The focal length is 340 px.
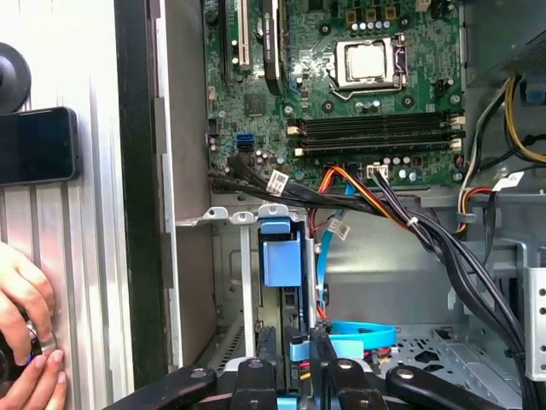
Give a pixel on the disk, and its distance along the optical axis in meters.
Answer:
[281,256], 0.197 meters

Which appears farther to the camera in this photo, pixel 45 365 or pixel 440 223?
pixel 45 365

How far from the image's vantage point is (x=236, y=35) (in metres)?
0.330

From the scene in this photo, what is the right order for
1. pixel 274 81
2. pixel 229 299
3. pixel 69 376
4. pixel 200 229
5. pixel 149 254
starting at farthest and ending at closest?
pixel 69 376 > pixel 229 299 > pixel 200 229 > pixel 274 81 > pixel 149 254

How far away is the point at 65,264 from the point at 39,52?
24.0 centimetres

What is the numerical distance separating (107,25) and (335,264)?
0.360 metres

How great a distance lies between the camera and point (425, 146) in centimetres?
30.9

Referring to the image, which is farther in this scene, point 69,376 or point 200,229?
point 69,376

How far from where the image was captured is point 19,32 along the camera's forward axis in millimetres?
378

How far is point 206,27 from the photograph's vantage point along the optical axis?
34.0 cm

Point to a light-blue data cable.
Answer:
(357,332)

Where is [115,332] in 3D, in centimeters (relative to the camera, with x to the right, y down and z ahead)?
(-17.7, 13.9, 37.5)

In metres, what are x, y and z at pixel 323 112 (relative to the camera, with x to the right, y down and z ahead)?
(0.049, -0.094, 0.329)

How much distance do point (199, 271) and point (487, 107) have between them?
0.315m

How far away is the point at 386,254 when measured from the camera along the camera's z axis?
0.345 metres

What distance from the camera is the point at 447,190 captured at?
328 mm

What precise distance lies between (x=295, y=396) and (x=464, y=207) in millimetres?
216

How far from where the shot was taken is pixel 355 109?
326 mm

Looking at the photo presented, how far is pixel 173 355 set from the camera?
19.3 centimetres
